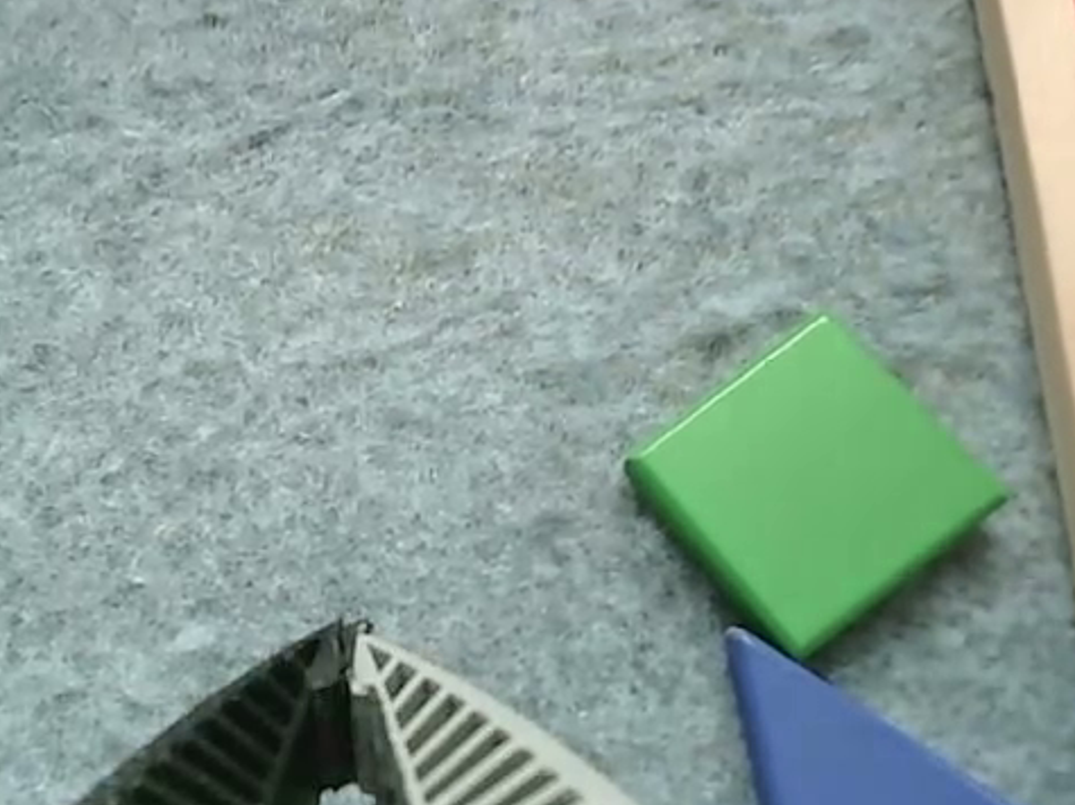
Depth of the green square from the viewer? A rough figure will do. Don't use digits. Thirteen centimetres
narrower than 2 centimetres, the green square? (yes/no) No
